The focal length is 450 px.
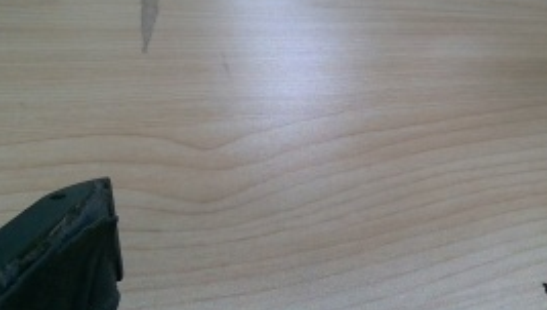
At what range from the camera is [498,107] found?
0.812 feet

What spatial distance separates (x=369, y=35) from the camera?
11.42 inches

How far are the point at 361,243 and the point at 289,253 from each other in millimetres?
29

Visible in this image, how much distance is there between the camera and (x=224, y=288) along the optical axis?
0.507 feet

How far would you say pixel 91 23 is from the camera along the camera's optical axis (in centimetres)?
26.8

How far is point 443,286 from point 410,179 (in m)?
0.054

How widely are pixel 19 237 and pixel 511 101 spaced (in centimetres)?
25.9

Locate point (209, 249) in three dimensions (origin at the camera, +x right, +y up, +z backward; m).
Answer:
(-0.024, -0.035, -0.166)

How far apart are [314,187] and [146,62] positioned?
0.120 m

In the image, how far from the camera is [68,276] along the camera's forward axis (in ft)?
0.239

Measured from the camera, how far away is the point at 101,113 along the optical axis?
8.43 inches

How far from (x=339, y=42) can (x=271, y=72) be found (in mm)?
57

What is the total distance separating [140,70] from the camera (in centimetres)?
24.0

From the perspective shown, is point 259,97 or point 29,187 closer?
point 29,187

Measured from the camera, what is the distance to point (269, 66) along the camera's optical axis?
0.835ft

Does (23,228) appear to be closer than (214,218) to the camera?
Yes

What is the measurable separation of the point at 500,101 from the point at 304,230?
0.154 metres

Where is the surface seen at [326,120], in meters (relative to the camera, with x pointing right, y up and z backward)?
(0.027, 0.017, -0.225)

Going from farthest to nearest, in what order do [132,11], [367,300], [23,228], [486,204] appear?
[132,11] → [486,204] → [367,300] → [23,228]

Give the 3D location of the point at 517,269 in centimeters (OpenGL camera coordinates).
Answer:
(9.7, -4.5, -16.9)

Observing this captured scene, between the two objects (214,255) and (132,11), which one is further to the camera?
(132,11)

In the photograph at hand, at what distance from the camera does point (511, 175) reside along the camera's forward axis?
209 millimetres

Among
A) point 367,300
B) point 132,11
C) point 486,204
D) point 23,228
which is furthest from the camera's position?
point 132,11
